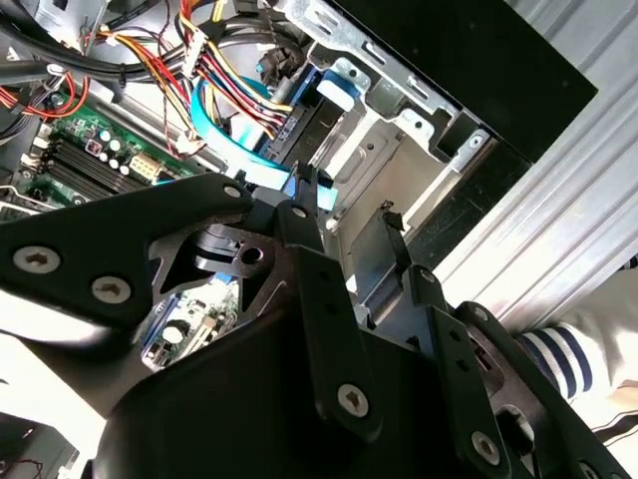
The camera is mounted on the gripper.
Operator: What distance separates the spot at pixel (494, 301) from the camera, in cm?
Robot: It's about 41.0 cm away.
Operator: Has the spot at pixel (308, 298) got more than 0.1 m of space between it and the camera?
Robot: no
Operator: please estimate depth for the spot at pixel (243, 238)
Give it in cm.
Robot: I'd estimate 10.2 cm.
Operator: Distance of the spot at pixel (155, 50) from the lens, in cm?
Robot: The camera is 28.7 cm from the spot at pixel (155, 50).
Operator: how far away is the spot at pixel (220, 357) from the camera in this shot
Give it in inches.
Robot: The camera is 2.7 in from the spot at pixel (220, 357).
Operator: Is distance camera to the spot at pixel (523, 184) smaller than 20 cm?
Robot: no
